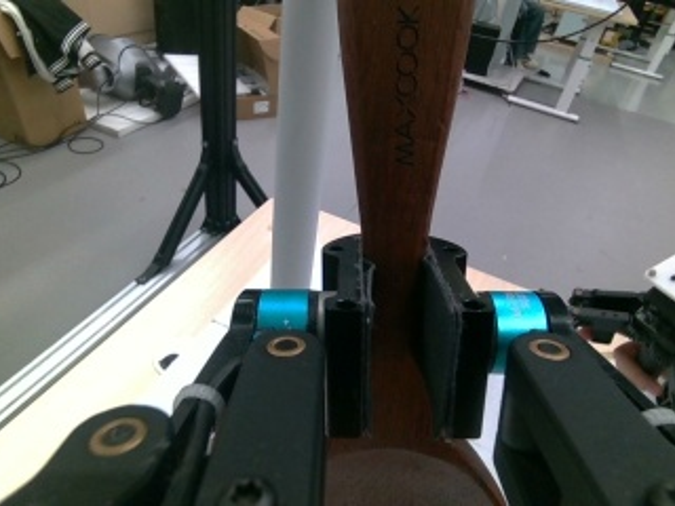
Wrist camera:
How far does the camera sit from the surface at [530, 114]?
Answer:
Depth: 121.0 in.
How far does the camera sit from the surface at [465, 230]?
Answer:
Depth: 73.3 in.
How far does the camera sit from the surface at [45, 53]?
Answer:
Depth: 65.1 in.
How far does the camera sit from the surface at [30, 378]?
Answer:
Depth: 44.0 in.
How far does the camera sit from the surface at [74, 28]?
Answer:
Depth: 66.9 in.
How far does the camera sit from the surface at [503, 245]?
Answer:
Depth: 71.6 in.
